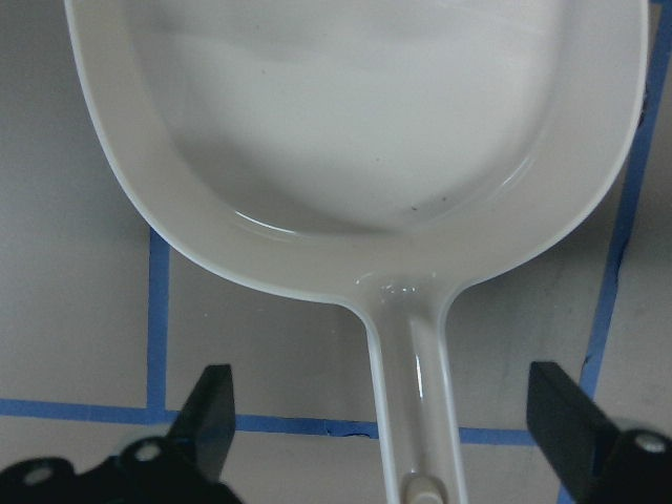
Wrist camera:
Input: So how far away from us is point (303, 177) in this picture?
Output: 237 millimeters.
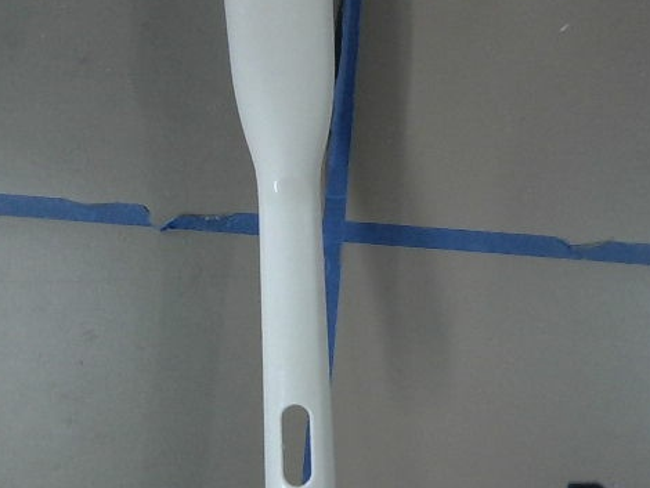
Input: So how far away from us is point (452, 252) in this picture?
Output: 264 millimeters.
